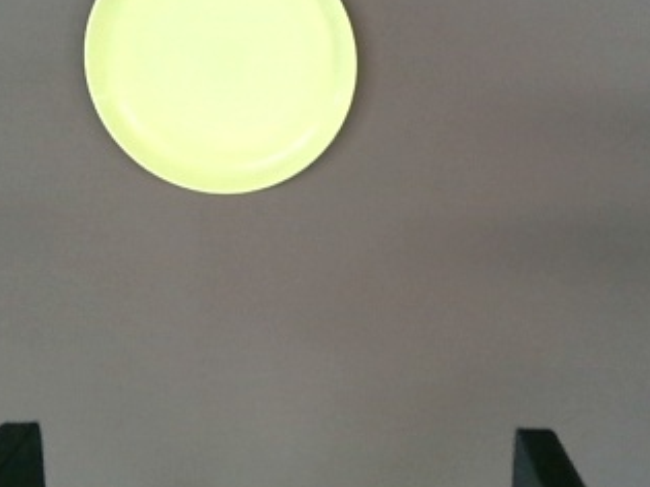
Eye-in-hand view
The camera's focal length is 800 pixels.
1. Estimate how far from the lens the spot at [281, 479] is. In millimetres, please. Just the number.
681
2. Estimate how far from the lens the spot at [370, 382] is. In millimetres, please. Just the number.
645
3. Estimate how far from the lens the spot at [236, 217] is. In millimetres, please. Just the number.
593
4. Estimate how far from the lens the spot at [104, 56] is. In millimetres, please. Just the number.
537
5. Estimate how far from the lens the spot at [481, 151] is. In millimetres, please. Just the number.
571
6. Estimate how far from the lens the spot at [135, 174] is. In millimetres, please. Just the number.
581
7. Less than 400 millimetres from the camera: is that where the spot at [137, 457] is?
No
